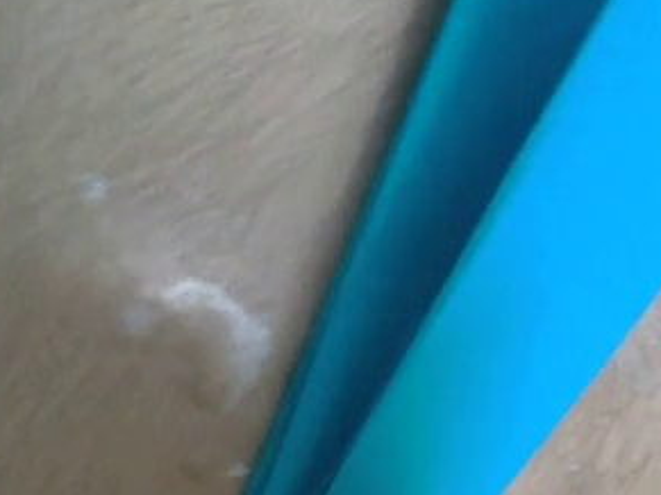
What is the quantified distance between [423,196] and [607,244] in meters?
0.029

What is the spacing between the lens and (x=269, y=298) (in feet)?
0.227

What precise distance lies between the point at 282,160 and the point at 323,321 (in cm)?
1.5

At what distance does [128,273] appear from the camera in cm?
6.0

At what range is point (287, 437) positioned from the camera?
7.4 cm

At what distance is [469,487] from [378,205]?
0.037m

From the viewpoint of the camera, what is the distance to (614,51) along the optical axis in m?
0.079

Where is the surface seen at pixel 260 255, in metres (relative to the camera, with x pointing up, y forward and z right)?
(-0.001, 0.067, -0.005)

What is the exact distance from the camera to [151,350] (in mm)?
64

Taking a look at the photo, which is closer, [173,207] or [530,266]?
[173,207]

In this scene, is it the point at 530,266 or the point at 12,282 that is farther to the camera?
the point at 530,266

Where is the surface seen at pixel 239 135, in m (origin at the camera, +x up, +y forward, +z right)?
(0.008, 0.063, -0.006)

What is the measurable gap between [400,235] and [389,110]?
1.0 cm

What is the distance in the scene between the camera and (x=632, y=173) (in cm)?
8.9

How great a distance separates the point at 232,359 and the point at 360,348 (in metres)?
0.011

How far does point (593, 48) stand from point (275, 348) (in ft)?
0.125

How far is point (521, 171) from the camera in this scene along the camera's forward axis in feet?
0.255

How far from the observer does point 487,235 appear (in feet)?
0.256

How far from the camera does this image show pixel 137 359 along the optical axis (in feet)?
0.207

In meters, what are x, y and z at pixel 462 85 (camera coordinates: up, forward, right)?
(0.013, 0.071, 0.011)
